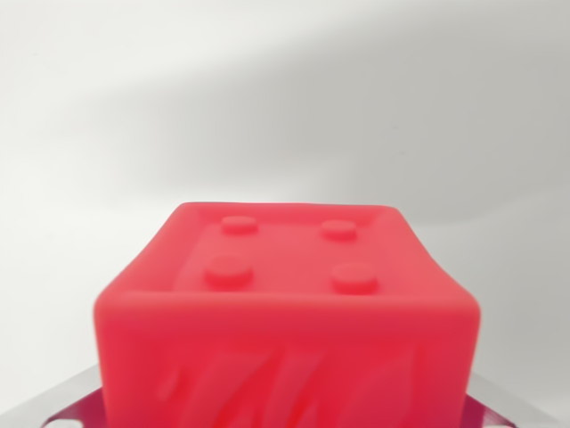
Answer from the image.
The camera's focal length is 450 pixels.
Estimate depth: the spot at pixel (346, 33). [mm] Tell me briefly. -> It's 176 millimetres away.
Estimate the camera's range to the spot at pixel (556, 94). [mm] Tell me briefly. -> Looks like 181 millimetres.
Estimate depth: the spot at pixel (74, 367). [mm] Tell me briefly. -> It's about 219 millimetres away.
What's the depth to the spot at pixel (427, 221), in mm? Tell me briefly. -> Somewhere near 197 millimetres.
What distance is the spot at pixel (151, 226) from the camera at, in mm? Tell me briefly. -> Roughly 198 millimetres.
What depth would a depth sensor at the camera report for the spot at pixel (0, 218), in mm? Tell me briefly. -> It's about 198 millimetres away.
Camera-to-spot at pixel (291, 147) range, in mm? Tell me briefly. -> About 188 millimetres.
